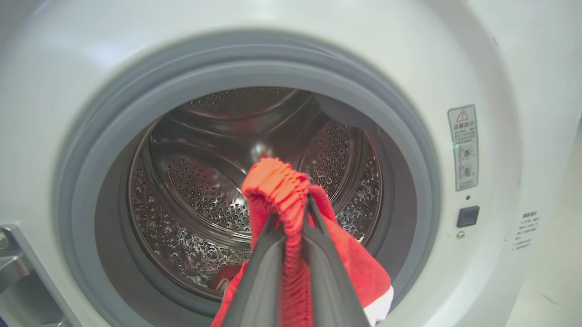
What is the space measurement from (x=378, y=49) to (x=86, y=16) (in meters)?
0.169

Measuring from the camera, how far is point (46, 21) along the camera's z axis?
112 mm

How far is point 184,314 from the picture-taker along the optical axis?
230mm

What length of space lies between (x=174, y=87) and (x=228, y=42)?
4.2cm

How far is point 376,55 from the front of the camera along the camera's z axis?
5.51 inches

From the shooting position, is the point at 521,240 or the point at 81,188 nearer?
the point at 81,188

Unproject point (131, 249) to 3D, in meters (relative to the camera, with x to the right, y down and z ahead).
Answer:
(-0.152, 0.085, 0.212)

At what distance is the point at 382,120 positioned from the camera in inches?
6.19

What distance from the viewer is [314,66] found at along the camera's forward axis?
13.8 centimetres

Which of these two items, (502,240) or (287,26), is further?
(502,240)

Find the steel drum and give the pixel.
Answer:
(204, 181)

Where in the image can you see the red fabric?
(277, 186)

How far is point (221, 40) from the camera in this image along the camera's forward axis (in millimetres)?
125

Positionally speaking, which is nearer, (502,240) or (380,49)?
(380,49)

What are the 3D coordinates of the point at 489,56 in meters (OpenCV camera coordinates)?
(0.138, -0.072, 0.145)

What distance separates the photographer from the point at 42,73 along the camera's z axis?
4.73 inches

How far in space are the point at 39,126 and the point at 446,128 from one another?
273mm

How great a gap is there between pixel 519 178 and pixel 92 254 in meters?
0.345

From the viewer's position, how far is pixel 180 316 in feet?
0.741
